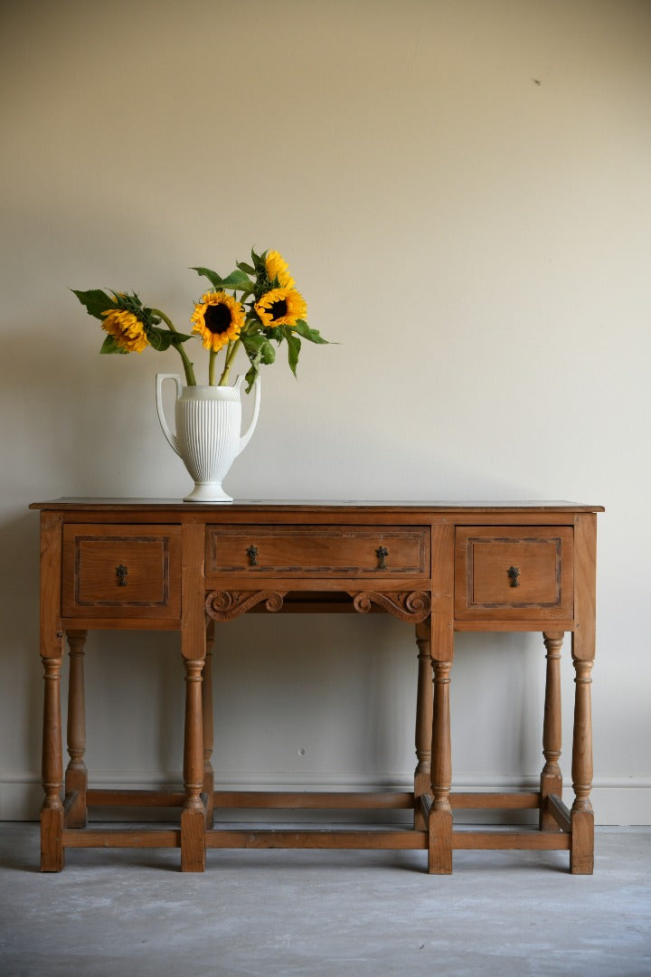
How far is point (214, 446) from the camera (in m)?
2.46
